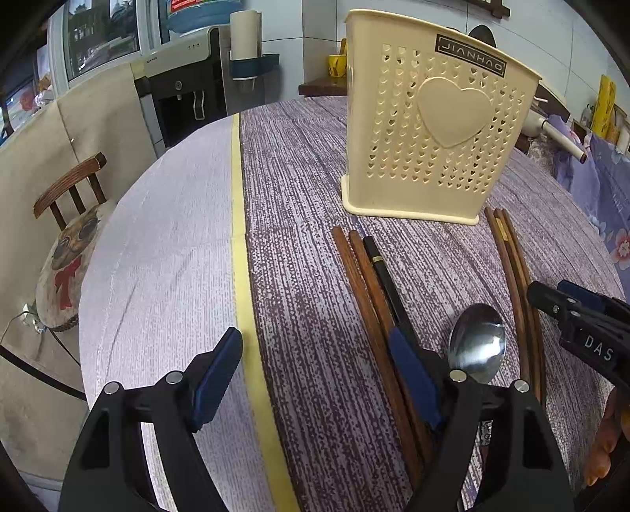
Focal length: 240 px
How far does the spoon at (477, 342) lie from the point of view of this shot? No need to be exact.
0.10m
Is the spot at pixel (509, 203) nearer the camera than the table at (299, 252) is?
nope
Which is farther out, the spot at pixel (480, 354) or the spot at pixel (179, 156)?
the spot at pixel (179, 156)
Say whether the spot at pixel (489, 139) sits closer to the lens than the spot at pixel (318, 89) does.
yep
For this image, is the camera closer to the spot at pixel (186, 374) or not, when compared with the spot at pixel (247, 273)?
yep
